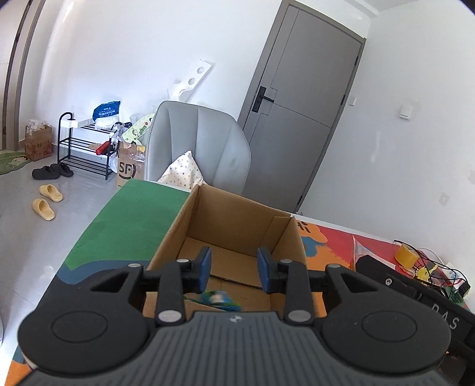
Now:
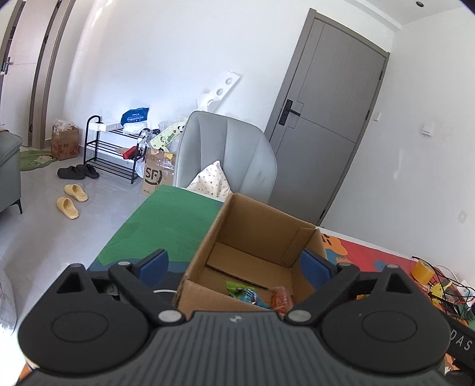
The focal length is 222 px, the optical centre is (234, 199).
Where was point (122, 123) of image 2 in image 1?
[94, 118]
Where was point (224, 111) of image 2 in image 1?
[196, 100]
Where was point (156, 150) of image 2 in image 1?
[129, 143]
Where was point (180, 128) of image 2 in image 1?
[151, 119]
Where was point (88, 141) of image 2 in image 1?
[61, 139]
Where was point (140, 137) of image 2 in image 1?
[112, 131]
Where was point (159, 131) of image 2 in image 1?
[131, 124]
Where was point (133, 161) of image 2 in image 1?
[106, 156]
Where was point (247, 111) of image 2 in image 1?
[219, 99]
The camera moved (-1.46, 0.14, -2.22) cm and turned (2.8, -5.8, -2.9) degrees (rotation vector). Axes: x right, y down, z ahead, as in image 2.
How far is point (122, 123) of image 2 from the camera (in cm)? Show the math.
In image 1: (94, 118)
Lens distortion: too large to triangulate
Estimated depth ≈ 168.2 cm
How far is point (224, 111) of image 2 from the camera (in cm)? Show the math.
In image 1: (196, 100)
Lens distortion: too large to triangulate
Estimated depth ≈ 176.9 cm
